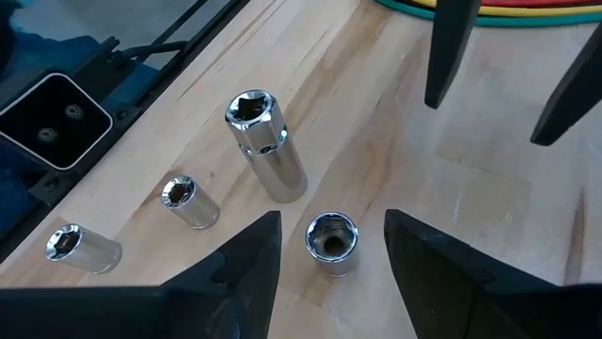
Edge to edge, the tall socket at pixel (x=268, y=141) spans 0.019 m.
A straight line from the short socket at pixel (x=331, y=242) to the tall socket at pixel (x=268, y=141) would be 0.046 m long.
